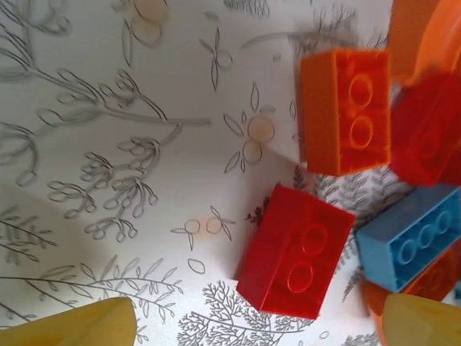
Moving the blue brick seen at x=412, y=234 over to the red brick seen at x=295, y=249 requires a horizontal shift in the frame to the left.
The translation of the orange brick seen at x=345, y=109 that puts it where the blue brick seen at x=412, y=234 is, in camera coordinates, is 5 centimeters to the right, 6 centimeters down and 4 centimeters forward.
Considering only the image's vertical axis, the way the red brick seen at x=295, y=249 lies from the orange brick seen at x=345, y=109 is down.
